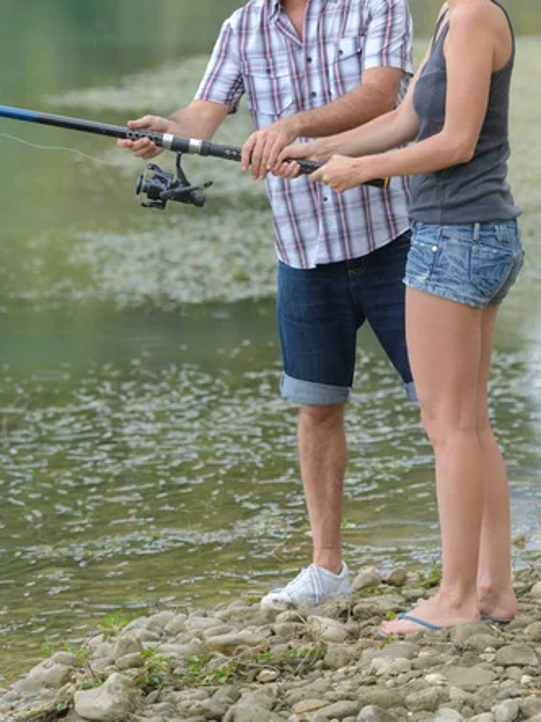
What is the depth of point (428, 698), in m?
6.641
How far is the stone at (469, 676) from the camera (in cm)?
688.7
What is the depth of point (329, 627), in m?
7.852
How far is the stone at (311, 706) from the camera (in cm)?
680.5
